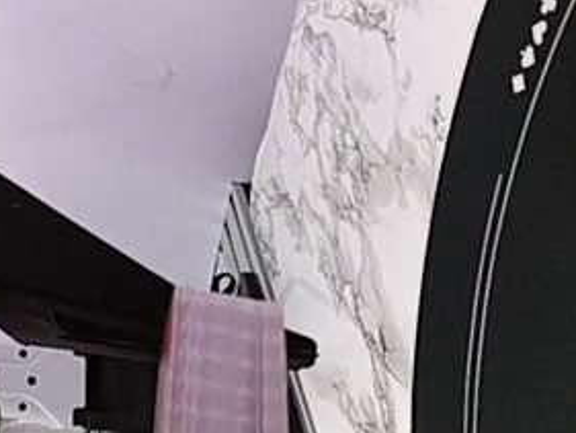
Let me know the depth of the spot at [451, 42]. Answer in cm. Round it. Digits only. 30
How far into the scene is the spot at [460, 263], counting from the camera (cm)? Round it. Digits only. 28
What is the depth value of the spot at [406, 89] (cm)? Round it. Digits only. 35
